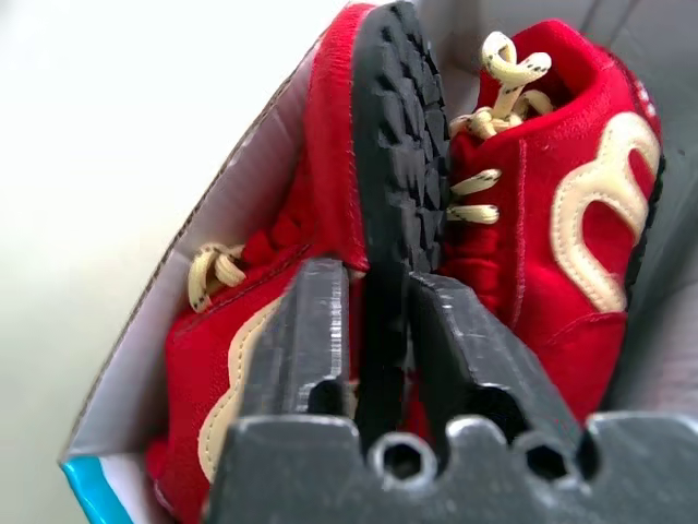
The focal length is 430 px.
[request] depth of the spot at pixel 526,395
(Unit: centimeters) Round it. Digits only.
[reply] 6
[request] The spot at pixel 337,372 closer than 5 cm to the lens? Return a boolean.
[reply] false
[request] I'm trying to figure out if the spot at pixel 460,132 or the spot at pixel 393,409 is closer to the camera. Which?
[reply] spot at pixel 393,409
[request] Depth to the spot at pixel 402,98, please. (Unit: centimeters) Round it. Digits only.
[reply] 10
